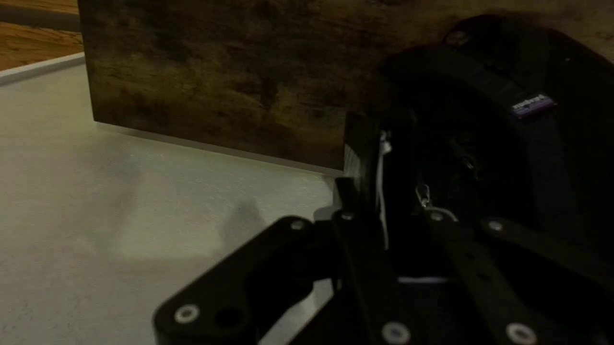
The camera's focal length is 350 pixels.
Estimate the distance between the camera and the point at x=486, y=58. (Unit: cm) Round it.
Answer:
37
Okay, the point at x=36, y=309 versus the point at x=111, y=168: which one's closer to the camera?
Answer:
point at x=36, y=309
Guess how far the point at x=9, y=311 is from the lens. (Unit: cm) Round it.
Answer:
33
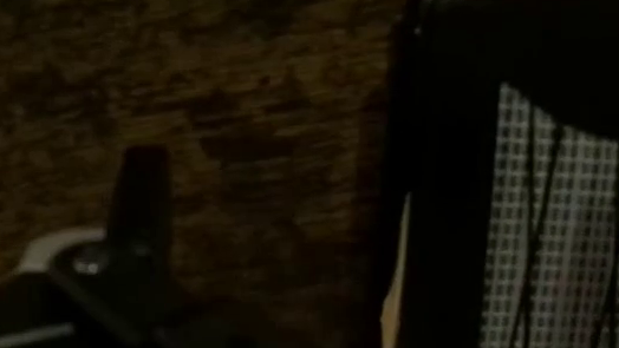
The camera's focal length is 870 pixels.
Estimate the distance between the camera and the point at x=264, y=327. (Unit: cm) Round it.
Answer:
10
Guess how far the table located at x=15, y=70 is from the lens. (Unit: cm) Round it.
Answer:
20
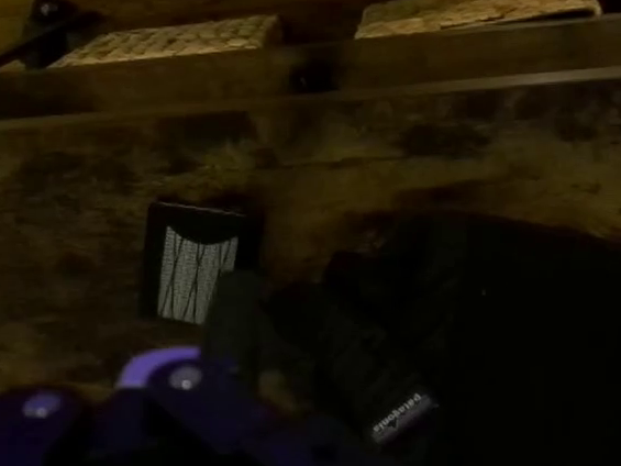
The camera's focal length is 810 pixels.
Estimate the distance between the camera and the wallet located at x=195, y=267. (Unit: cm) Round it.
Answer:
67
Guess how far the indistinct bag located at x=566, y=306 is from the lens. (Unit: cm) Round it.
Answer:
57
